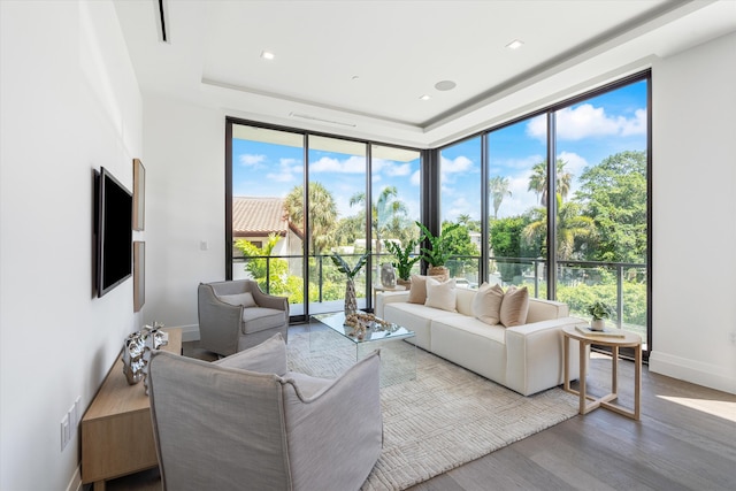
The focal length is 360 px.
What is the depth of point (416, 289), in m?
4.480
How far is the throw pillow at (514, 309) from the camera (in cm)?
325.2
